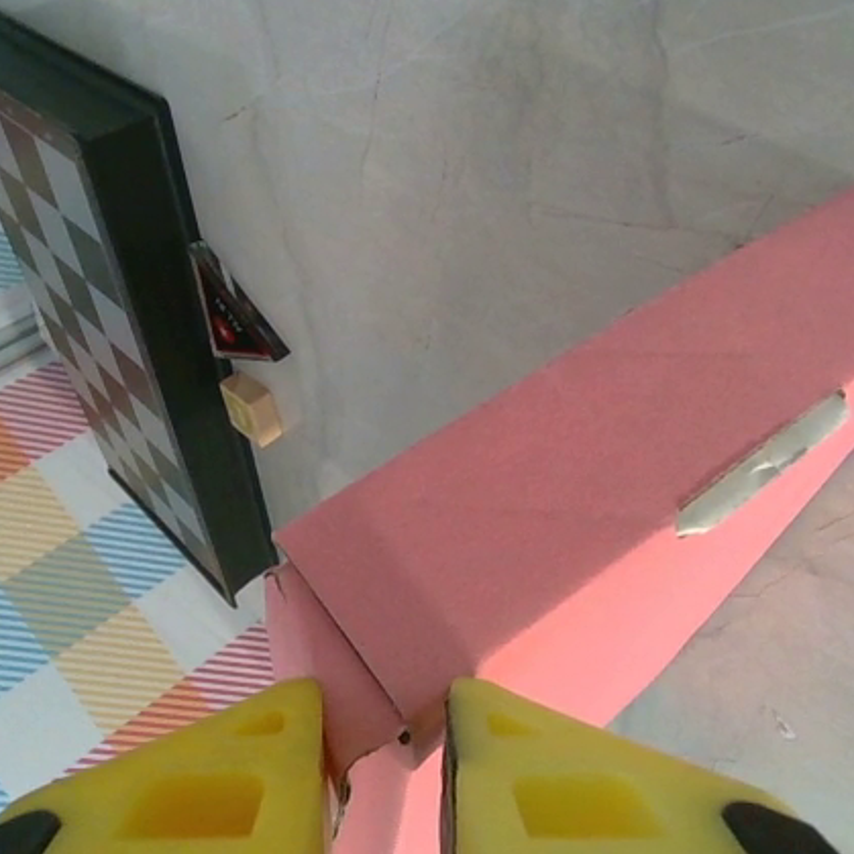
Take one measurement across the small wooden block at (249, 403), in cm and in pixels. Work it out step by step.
Real size ≈ 4.1 cm
Edges: (234, 373), (269, 442)
Size in pixels = √((269 - 234)² + (442 - 373)²) = 77 px
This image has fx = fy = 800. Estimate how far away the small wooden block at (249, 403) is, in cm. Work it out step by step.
Distance = focal length × real size / size in pixels = 800 × 4.1 / 77 = 42.6 cm
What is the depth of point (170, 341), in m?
0.40
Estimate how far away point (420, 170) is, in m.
0.24
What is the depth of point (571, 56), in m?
0.18
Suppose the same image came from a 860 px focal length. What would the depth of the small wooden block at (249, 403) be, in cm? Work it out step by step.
Distance = focal length × real size / size in pixels = 860 × 4.1 / 77 = 45.8 cm
